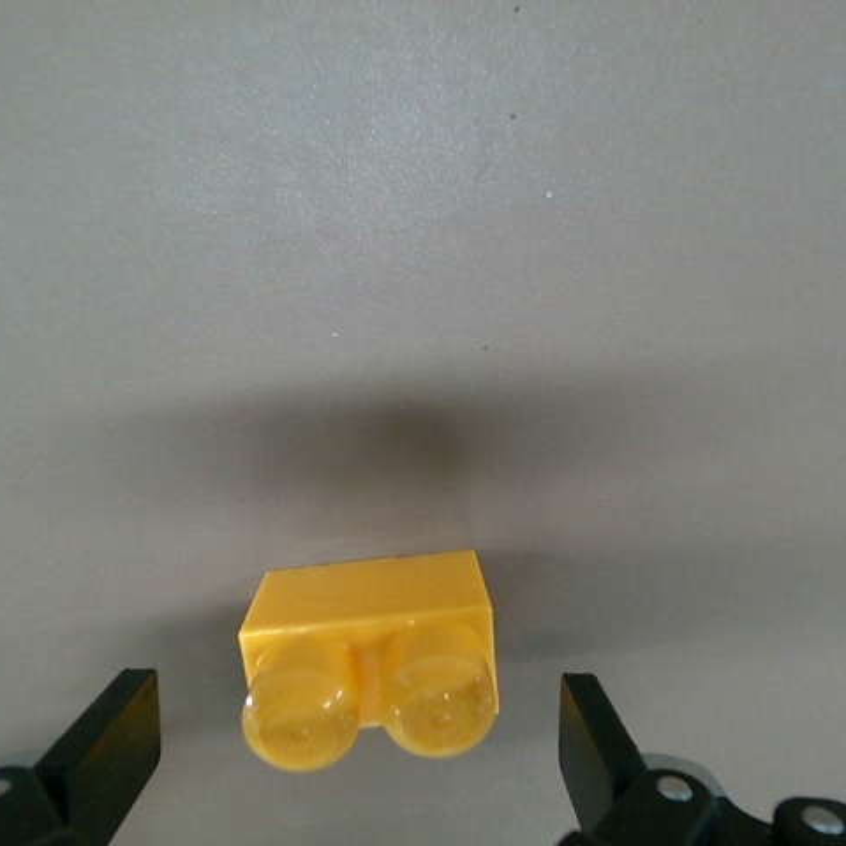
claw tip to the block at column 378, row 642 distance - 0.011 metres.
